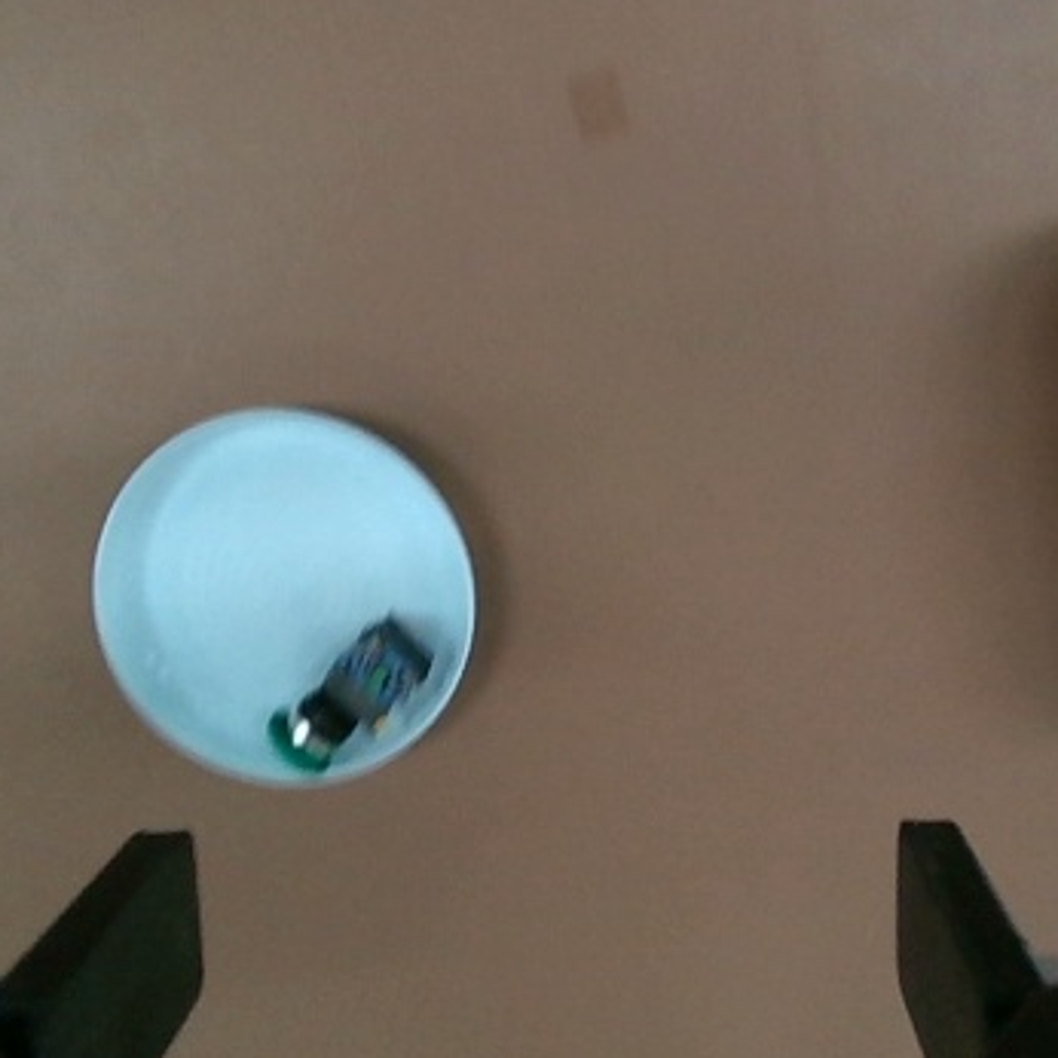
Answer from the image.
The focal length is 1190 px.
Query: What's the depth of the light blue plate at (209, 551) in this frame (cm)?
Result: 58.3 cm.
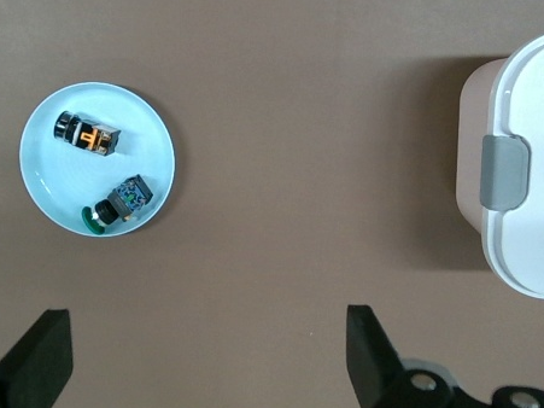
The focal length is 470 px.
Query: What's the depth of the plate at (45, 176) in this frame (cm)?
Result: 56.9 cm.
